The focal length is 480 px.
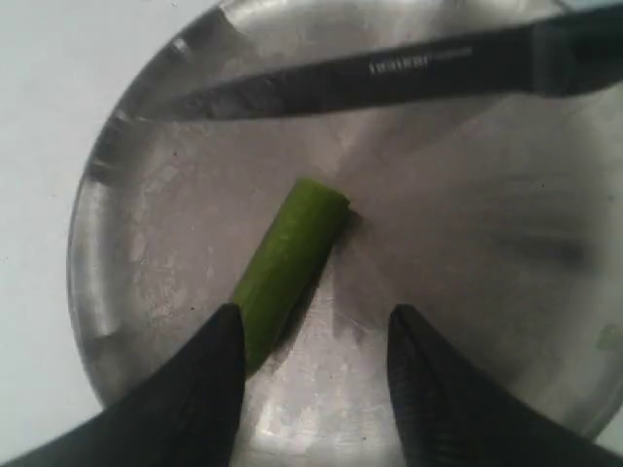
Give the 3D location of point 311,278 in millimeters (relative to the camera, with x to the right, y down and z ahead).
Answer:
(1, 28, 204)

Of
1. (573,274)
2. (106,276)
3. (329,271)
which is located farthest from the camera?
(106,276)

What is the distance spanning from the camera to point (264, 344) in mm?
188

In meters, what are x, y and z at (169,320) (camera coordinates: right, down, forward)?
(-0.064, 0.050, 0.222)

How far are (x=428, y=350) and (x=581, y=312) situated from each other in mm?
105

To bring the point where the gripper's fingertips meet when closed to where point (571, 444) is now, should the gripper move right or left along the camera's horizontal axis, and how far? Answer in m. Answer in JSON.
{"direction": "right", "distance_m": 0.033}

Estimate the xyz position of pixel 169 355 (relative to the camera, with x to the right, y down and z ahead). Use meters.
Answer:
(-0.063, 0.064, 0.216)

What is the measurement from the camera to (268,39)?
0.834 feet

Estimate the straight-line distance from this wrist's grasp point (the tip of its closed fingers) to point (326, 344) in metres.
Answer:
0.077

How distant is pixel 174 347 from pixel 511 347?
0.459 ft

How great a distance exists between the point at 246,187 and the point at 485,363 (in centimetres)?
12.7

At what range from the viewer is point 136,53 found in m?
0.300

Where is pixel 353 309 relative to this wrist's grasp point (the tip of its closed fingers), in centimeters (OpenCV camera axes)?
(1.6, 0.8, 7.4)

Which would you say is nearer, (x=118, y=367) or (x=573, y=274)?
(x=573, y=274)

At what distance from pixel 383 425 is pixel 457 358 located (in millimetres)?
104

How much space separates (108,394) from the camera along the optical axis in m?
0.217

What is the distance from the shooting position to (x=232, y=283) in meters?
0.215

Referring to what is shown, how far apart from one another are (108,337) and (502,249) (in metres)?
0.179

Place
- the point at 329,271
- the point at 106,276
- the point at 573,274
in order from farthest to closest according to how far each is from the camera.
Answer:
the point at 106,276, the point at 329,271, the point at 573,274

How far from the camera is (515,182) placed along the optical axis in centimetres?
18.8

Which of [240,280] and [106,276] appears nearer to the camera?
[240,280]

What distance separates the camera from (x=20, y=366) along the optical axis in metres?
0.250

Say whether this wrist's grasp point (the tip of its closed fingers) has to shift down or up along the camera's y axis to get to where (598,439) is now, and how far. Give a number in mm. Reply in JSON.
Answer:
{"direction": "down", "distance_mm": 43}

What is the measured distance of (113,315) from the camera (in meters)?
0.231

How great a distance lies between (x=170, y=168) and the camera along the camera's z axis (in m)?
0.247

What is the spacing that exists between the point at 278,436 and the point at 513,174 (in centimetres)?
13.8

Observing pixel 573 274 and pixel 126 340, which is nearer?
pixel 573 274
